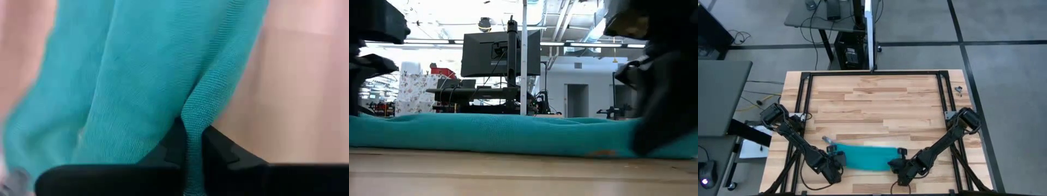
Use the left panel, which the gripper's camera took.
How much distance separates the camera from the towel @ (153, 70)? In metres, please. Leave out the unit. 0.110
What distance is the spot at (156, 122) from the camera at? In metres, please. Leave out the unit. 0.110
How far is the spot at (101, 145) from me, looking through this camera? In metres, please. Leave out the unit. 0.110
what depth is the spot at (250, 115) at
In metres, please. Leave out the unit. 0.112
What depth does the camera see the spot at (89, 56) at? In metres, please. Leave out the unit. 0.120
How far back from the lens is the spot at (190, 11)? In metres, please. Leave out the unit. 0.106
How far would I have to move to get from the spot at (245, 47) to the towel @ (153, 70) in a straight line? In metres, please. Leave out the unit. 0.058
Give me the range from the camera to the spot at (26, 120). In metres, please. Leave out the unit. 0.121
